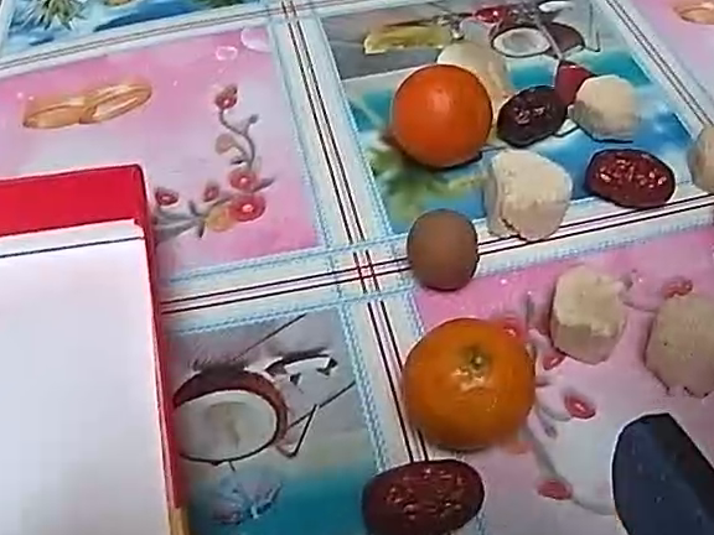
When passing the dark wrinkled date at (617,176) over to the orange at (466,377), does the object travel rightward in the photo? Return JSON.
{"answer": "no"}
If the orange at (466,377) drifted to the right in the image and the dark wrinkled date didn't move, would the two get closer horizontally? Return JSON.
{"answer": "yes"}
